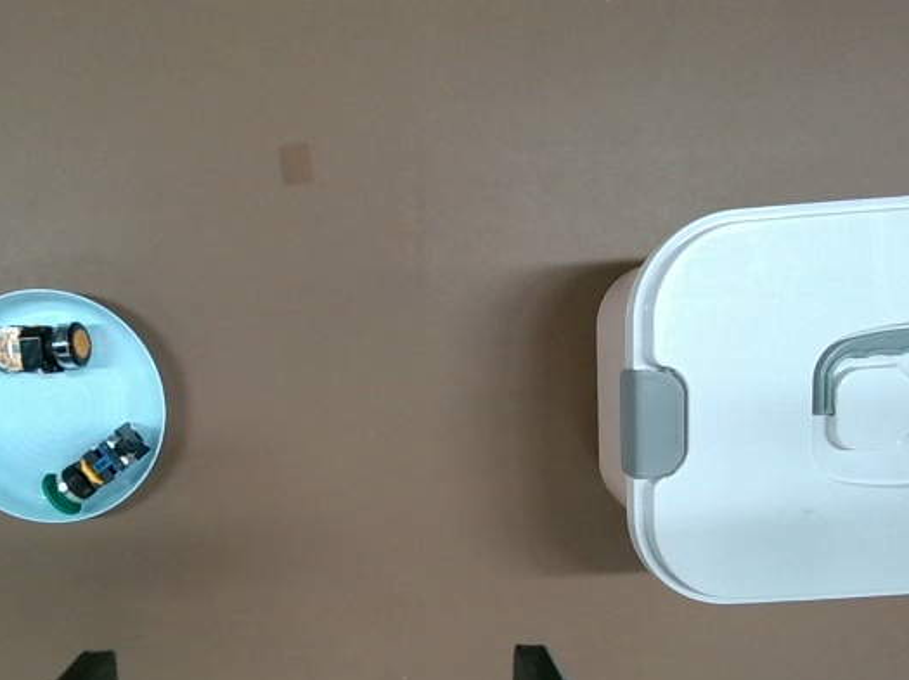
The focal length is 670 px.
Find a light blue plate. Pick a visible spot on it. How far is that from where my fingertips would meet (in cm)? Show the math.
Where the fingertips would meet: pixel (320, 660), depth ≈ 16.4 cm
Light blue plate: pixel (7, 429), depth ≈ 54.0 cm
Ahead = object depth − fingertip depth = 54.0 − 16.4 = 37.6 cm
Right of the fingertips ≈ -27.6 cm
Down from the fingertips ≈ -4.4 cm
Total distance = √(ahead² + right² + down²) = √(37.6² + (-27.6)² + (-4.4)²) = 46.8 cm
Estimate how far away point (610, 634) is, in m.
0.573
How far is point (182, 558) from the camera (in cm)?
56.1
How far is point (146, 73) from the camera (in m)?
0.506
